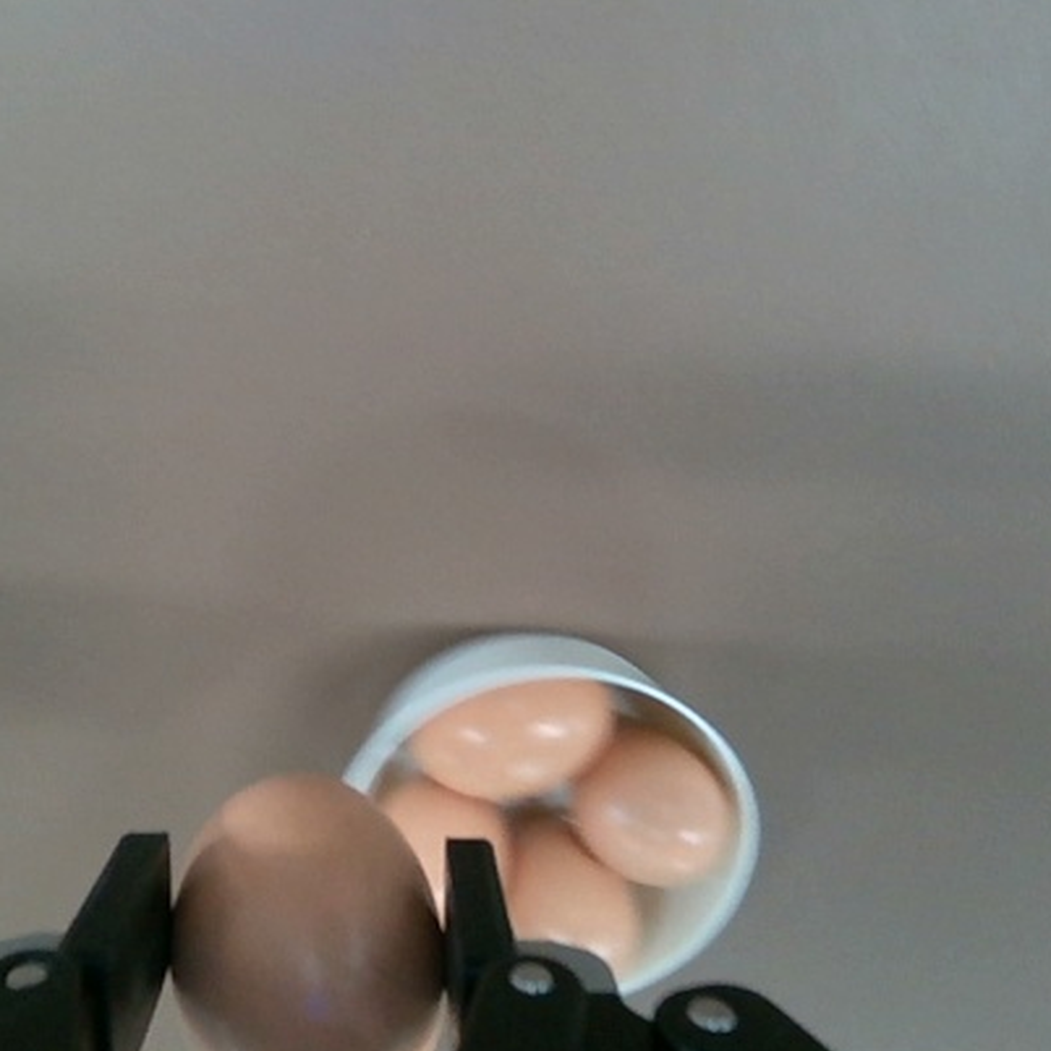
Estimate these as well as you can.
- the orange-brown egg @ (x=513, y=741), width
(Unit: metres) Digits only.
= 0.033
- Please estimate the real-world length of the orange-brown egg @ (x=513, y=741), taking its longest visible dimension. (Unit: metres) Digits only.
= 0.058
